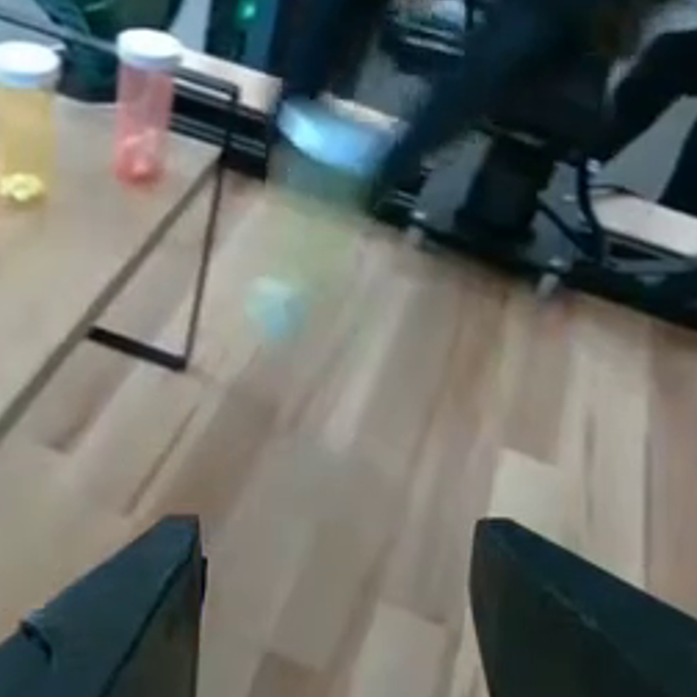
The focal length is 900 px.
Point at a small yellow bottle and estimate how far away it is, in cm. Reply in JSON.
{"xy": [23, 62], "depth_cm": 35.3}
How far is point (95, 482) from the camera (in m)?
0.48
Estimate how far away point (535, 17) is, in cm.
21.9
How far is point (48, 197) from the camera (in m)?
0.39
